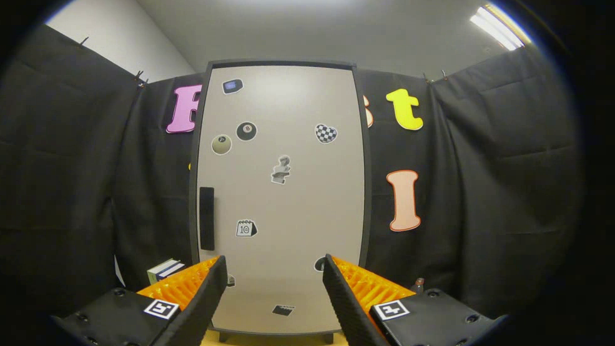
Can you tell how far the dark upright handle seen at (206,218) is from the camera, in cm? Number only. 34.3
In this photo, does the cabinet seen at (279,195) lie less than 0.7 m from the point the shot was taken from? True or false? true
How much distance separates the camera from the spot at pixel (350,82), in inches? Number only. 17.2
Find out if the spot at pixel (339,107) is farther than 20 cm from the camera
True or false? true
